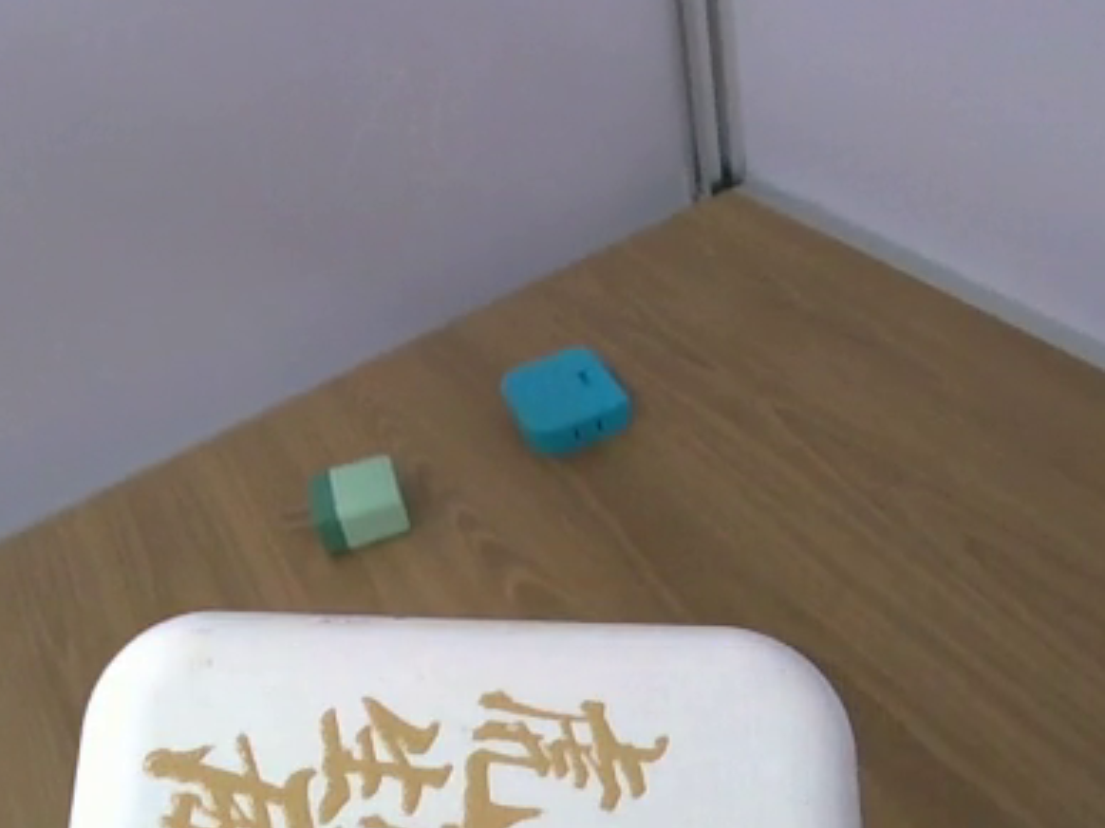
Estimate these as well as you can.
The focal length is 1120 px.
Would a person facing the camera need to reach to their right to get the green block at (360, 510)?
yes
If the aim is to nudge the green block at (360, 510) so it ends up further from the blue block at (568, 402), should the gripper contact the green block at (360, 510) on its left or right side from the camera's perspective?
right
